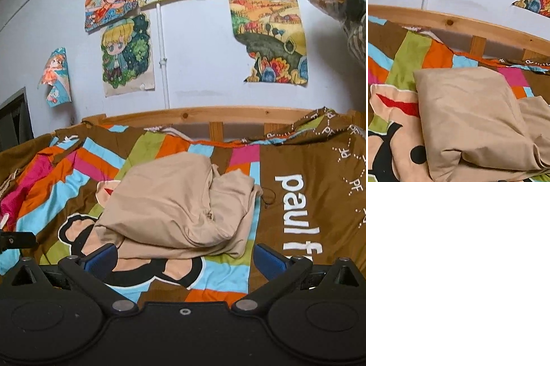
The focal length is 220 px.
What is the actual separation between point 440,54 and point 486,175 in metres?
0.413

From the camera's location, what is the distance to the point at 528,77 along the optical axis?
701mm

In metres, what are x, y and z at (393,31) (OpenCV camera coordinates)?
(-0.174, -0.171, 0.583)

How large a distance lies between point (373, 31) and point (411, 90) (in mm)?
190

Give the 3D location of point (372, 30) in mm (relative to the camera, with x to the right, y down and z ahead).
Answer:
(-216, -163, 530)

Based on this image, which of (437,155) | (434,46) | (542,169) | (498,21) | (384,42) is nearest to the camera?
(437,155)

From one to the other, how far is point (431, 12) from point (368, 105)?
420 mm

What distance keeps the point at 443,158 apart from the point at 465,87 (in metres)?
0.165

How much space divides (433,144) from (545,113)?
27.5 centimetres

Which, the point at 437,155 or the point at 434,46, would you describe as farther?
the point at 434,46

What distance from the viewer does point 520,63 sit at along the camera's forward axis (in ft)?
2.521

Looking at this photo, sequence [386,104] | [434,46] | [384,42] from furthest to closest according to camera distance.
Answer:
[434,46] → [384,42] → [386,104]

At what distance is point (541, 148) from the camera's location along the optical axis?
0.395m

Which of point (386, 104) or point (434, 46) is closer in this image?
point (386, 104)

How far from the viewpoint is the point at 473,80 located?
0.454 meters

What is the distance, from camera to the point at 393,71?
0.514m

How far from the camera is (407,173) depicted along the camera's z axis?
296 millimetres

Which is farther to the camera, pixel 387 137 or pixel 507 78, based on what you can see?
pixel 507 78

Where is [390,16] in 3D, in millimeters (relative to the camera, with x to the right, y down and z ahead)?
(-215, -255, 682)

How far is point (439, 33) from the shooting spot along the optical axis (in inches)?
28.51

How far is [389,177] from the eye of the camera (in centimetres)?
28.9

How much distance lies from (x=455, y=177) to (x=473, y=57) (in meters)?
0.478

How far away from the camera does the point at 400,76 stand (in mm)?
524
